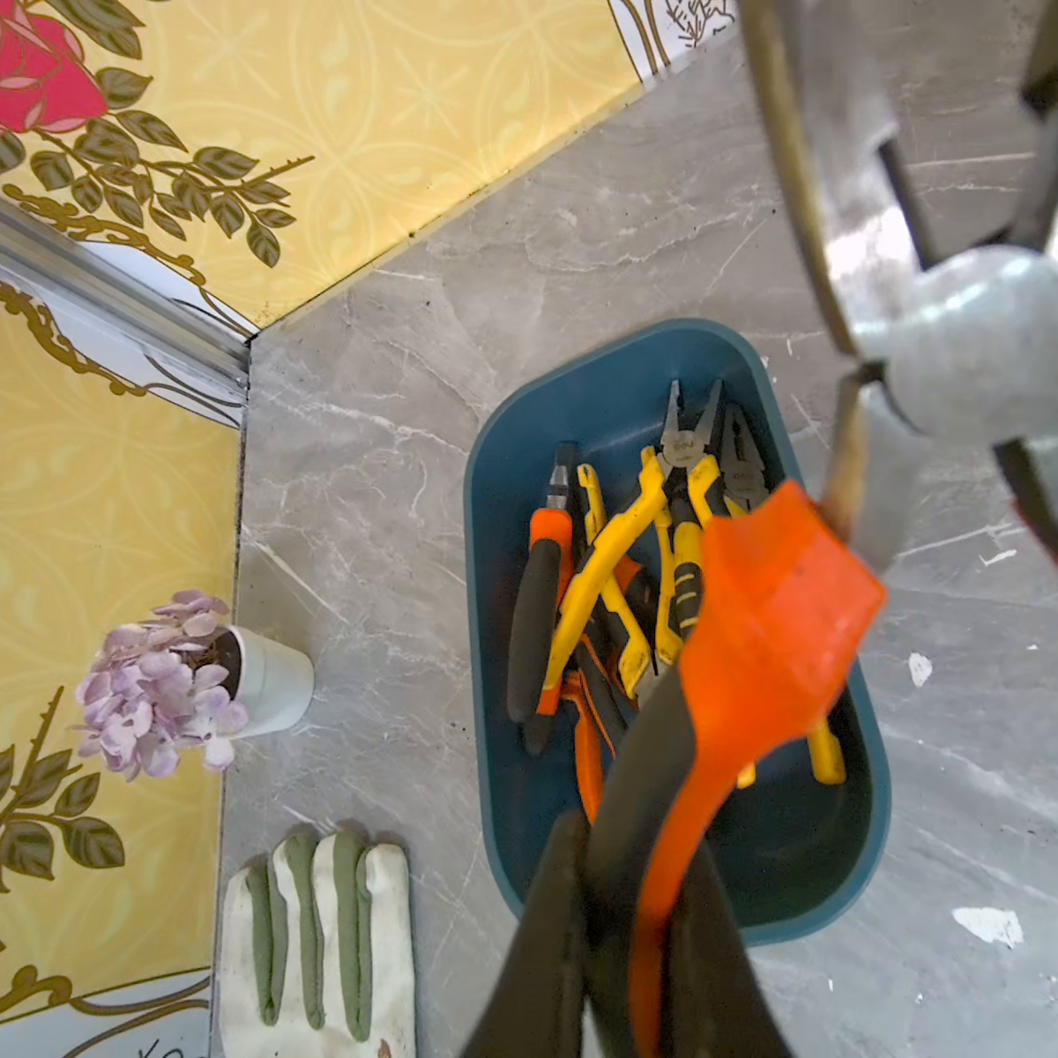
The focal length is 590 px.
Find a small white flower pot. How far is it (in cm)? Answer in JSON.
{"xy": [276, 670], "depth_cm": 37.9}
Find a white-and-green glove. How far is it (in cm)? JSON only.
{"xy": [317, 957], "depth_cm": 33.2}
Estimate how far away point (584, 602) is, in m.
0.273
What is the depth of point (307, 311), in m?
0.567
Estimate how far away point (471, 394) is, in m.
0.428
